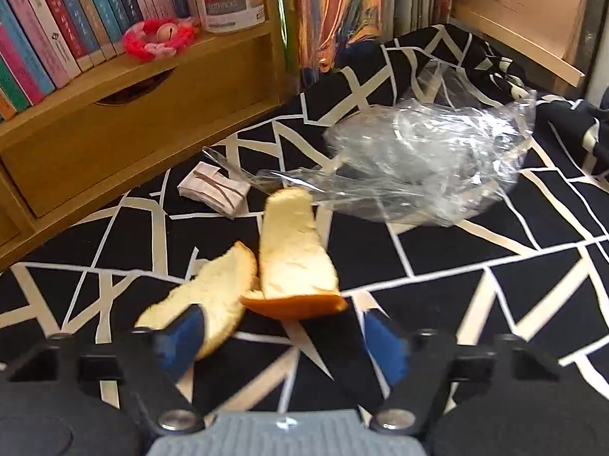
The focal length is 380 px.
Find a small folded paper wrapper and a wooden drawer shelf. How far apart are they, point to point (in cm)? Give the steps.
Small folded paper wrapper: pixel (215, 191), depth ≈ 21.6 cm
Wooden drawer shelf: pixel (92, 123), depth ≈ 22.0 cm
Offset across the image ≈ 10.1 cm
Depth offset = 22.0 - 21.6 = 0.4 cm
Distance = √(offset across the image² + depth offset²) = √(10.1² + 0.4²) = 10.1 cm
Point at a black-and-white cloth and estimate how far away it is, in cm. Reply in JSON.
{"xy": [544, 304], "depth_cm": 16.2}
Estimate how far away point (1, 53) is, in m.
0.160
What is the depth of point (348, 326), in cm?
16.8
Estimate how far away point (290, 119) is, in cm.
25.9
